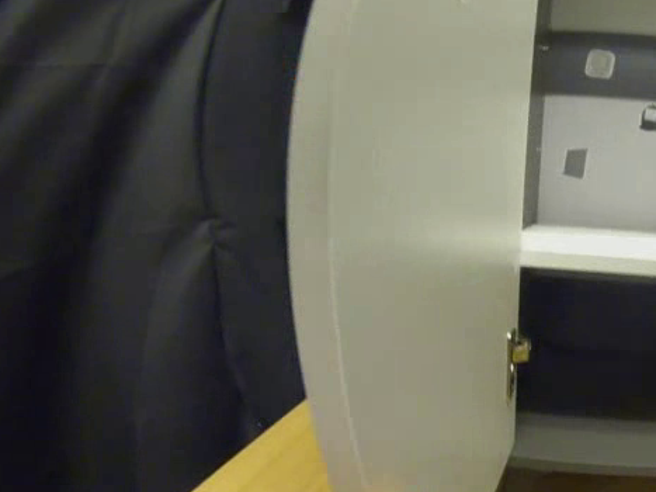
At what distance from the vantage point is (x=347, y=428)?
114mm

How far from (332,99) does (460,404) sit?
0.542 ft

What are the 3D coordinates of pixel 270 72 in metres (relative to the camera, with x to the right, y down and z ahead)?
(-0.157, -0.393, 0.877)

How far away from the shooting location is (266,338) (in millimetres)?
868

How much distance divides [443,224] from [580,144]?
39.0 cm

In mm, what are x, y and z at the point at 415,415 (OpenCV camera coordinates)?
(28, 69, 150)

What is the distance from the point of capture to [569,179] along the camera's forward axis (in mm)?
460

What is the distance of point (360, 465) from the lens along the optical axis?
0.381ft

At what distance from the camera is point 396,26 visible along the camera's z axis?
0.119 m

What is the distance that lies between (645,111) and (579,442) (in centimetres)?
42.3

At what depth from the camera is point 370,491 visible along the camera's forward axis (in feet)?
0.390

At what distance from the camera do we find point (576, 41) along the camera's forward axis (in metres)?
0.444

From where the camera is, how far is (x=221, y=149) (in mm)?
874

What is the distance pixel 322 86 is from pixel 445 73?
0.073m

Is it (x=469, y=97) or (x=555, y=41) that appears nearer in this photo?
(x=469, y=97)

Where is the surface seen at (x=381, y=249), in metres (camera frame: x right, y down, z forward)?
(0.015, 0.001, 0.129)

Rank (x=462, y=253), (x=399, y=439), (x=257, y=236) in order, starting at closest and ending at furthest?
(x=399, y=439), (x=462, y=253), (x=257, y=236)

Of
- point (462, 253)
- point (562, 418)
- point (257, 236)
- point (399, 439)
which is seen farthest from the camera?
point (257, 236)

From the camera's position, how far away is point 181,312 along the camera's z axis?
805mm

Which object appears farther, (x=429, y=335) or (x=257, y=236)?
(x=257, y=236)

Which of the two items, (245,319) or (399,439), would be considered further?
(245,319)

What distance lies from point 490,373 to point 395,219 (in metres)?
0.164

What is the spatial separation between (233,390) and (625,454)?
2.496 feet
